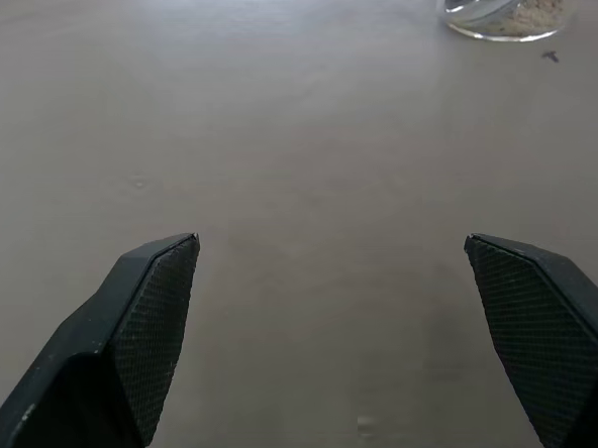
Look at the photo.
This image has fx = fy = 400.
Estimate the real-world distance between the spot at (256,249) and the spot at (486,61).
15.2 cm
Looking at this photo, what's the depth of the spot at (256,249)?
13.0 cm
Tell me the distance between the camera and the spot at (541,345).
7.1 cm
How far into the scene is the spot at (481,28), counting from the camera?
20.9 cm
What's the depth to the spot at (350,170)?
15.2 cm
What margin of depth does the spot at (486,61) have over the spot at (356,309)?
8.0 cm
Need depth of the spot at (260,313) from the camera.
11.4 cm
